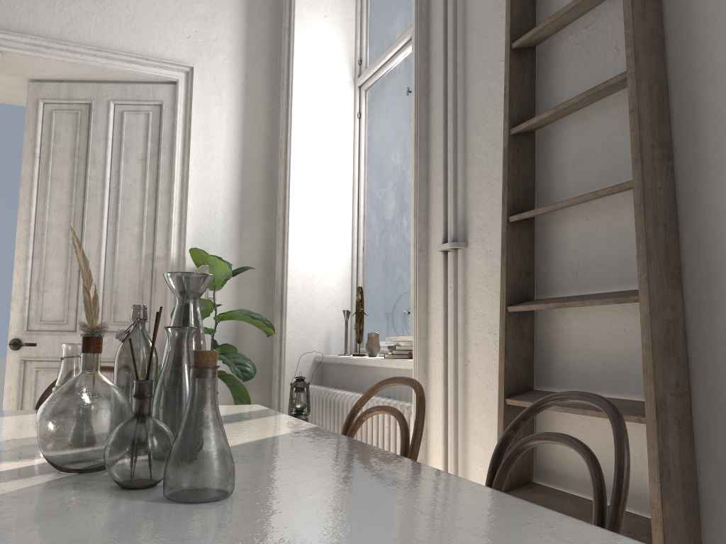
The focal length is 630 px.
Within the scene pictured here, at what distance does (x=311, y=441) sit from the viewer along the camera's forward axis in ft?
4.79

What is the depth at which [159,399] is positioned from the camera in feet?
3.90

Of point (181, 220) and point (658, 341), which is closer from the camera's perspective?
point (658, 341)

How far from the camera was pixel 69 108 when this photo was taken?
4.37 metres

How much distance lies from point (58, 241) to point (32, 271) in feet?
0.85

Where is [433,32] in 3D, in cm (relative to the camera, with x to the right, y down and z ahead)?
(28, -97, 249)

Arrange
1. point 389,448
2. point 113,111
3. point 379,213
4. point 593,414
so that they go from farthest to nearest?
point 113,111, point 379,213, point 389,448, point 593,414

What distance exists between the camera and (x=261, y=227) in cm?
450

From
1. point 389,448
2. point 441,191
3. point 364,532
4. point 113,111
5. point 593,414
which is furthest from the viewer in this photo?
point 113,111

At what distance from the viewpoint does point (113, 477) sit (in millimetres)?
947

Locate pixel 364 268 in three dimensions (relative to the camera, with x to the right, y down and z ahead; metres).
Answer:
(0.01, -0.06, 4.27)

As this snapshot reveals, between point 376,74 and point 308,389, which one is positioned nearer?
point 308,389

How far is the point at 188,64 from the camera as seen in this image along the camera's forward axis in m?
4.41

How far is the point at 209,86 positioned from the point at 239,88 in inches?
8.5

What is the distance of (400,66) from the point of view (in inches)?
155

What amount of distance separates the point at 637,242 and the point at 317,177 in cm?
316

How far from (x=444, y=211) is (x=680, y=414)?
1141 millimetres

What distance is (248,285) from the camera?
4.42 m

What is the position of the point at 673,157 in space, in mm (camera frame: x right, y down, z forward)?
(692, -268, 1403)

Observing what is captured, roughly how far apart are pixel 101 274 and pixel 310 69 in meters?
2.00

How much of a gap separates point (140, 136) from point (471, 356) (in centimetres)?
319

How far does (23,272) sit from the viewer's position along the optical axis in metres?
4.22

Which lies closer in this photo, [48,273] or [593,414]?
[593,414]
